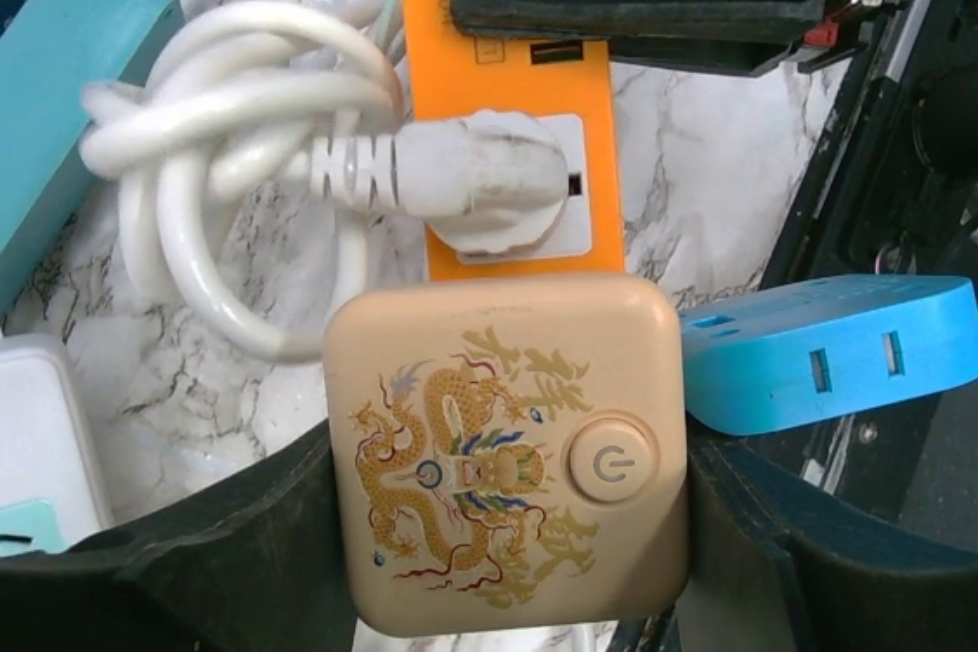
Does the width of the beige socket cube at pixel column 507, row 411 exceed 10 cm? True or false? false
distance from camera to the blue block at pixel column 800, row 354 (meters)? 0.110 m
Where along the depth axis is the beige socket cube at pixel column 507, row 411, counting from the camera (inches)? 4.0 in
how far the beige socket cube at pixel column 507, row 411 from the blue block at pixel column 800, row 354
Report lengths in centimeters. 4.8 cm
